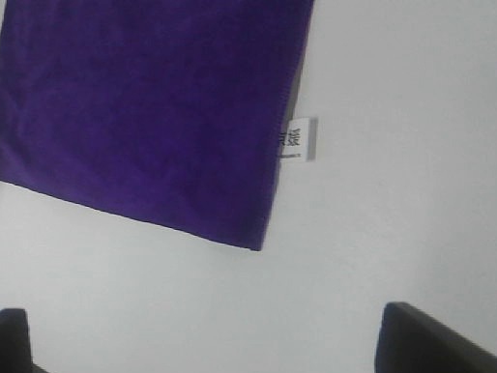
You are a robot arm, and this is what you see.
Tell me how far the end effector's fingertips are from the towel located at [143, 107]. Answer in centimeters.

24.1 cm.

